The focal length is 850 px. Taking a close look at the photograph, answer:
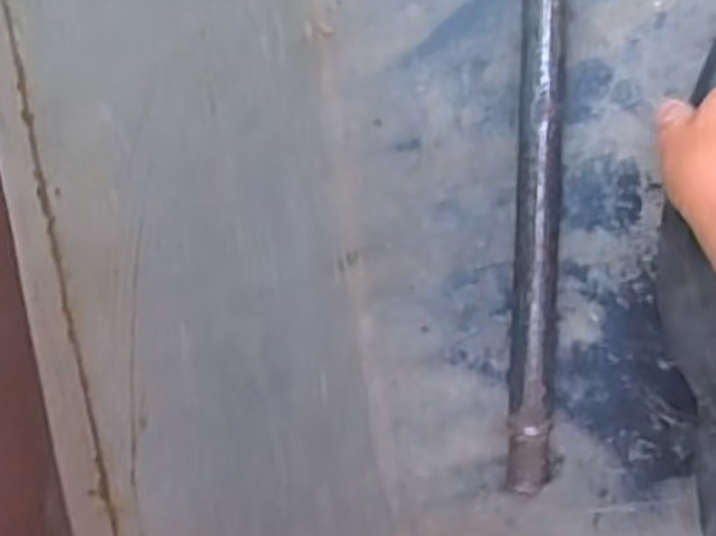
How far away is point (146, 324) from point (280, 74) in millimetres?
210

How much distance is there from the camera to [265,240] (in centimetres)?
34.2

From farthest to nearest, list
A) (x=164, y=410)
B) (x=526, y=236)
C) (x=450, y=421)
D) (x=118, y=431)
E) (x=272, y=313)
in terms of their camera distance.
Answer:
(x=450, y=421)
(x=526, y=236)
(x=272, y=313)
(x=164, y=410)
(x=118, y=431)

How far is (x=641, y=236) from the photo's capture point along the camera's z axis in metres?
0.490

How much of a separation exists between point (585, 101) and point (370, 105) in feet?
0.414

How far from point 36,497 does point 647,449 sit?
433 millimetres

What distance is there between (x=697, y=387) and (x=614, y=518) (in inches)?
4.19

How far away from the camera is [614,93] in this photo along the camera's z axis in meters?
0.480

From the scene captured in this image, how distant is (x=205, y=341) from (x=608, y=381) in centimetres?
31.8

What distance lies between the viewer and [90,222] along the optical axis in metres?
0.204

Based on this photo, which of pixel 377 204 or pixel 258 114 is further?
pixel 377 204

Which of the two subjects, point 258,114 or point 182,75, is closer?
point 182,75

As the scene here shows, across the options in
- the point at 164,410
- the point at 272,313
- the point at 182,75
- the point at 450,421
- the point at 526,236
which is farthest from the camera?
the point at 450,421

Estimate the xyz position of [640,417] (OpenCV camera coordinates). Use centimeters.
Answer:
(17.2, 9.1, 50.6)

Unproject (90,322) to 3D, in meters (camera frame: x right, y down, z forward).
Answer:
(-0.059, 0.012, 0.198)

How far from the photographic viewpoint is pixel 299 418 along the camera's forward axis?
1.154 ft

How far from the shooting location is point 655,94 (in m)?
0.477

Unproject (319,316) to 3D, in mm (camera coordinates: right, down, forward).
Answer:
(-18, 23, 420)

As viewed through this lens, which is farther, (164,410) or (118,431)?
(164,410)

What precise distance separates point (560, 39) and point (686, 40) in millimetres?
78

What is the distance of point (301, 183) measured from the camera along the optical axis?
414mm

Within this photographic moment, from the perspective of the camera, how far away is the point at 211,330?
10.60 inches

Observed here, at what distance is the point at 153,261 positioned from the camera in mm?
232
